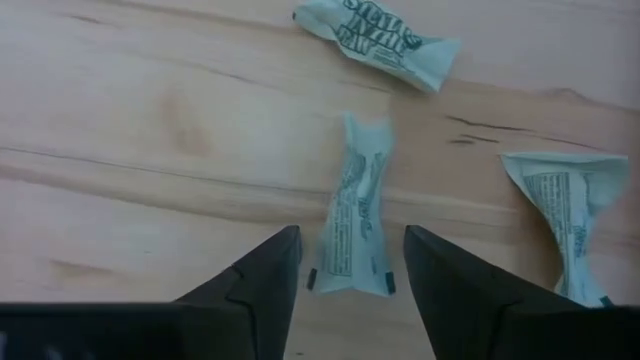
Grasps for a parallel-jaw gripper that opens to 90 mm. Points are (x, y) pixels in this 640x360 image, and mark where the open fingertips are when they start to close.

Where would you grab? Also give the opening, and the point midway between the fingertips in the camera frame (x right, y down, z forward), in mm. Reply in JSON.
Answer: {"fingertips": [[290, 191], [427, 216]], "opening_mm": 48, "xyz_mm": [13, 7, 112]}

